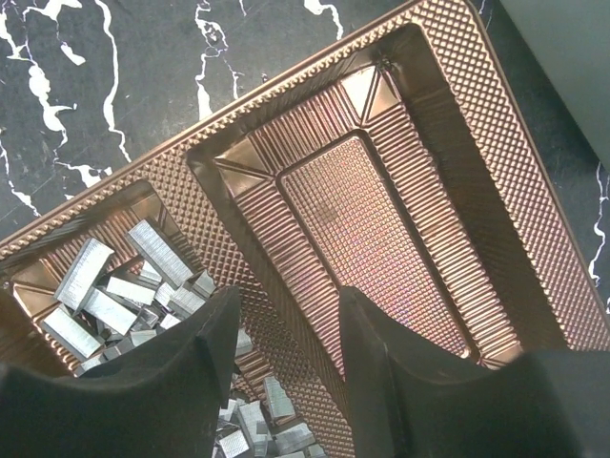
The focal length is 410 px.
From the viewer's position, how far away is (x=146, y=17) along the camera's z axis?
179 millimetres

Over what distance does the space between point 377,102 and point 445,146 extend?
3.7 cm

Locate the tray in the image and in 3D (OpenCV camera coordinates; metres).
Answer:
[498, 142], at (0.073, -0.032, 0.156)

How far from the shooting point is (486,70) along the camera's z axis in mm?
151

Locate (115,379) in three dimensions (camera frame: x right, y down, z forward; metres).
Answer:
(-0.031, 0.025, 0.066)

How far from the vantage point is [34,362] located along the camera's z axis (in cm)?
17.5

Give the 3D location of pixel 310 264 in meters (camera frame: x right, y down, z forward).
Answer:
(0.003, 0.017, 0.202)

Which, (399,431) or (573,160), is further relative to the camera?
(573,160)

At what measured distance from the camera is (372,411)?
8.8 centimetres

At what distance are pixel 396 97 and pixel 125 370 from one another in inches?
6.48

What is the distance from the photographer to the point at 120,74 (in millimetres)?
182

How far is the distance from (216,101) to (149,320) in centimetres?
10.6

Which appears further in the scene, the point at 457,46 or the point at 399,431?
the point at 457,46

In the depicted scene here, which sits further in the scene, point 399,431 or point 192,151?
point 192,151

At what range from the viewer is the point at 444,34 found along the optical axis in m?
0.147

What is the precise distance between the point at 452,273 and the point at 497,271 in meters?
0.021

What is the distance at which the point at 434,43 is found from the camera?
148mm

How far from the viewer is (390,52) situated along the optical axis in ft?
0.579
